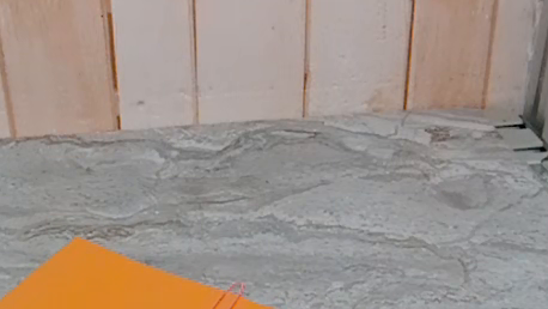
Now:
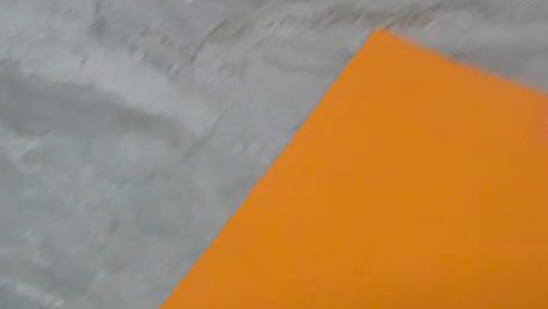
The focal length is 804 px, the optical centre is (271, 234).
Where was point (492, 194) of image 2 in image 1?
out of view
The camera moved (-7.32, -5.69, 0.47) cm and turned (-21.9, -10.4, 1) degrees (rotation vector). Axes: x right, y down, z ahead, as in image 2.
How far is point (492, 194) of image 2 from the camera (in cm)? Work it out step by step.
Same point in image 1: out of view, so can't triangulate
Depth: about 31.6 cm
